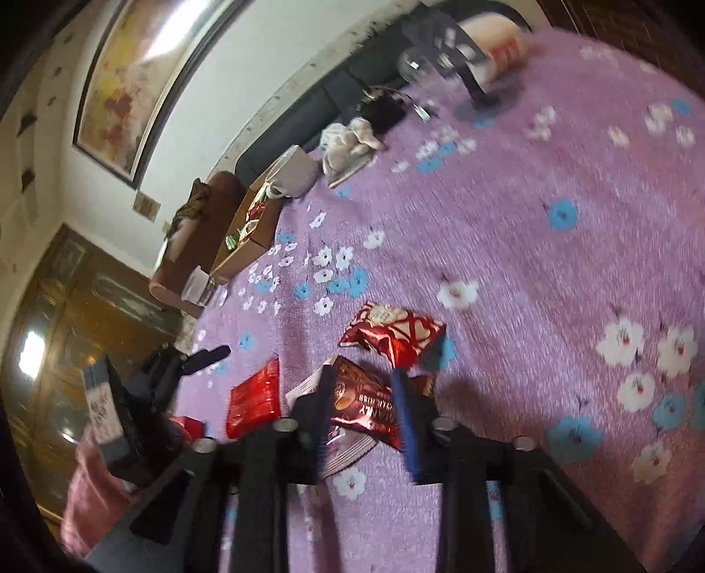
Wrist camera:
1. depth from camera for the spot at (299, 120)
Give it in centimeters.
Its depth is about 114.6 centimetres.
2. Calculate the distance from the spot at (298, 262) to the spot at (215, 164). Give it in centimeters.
That's roughly 186.8 centimetres.
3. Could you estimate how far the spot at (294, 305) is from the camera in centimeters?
26.4 centimetres, roughly.
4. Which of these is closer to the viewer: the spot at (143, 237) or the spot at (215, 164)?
The spot at (215, 164) is in front.
